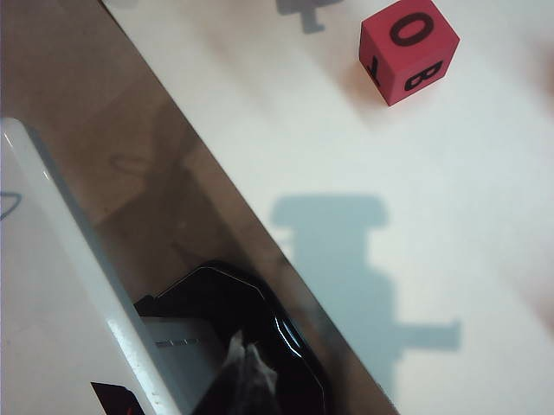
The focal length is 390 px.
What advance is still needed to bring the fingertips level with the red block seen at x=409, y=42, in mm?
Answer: approx. 238 mm
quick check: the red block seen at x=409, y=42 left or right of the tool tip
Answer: right
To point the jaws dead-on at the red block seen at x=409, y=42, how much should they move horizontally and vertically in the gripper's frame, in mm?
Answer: 93 mm to the right and 34 mm up
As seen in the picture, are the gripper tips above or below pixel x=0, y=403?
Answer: above
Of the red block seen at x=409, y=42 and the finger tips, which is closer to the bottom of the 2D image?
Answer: the finger tips
